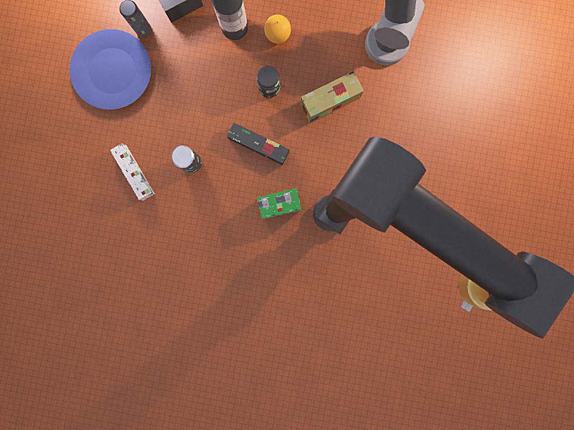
Q1. In this picture, how far from the camera is the can at (186, 159) in meters? Roughly is fine.
A1. 1.2

Q2. From where this photo was taken, how far away is the box at (331, 97) in meters? Roughly is fine.
A2. 1.2

Q3. Depth reading at the spot at (143, 26) in meters? Roughly is fine.
A3. 1.2

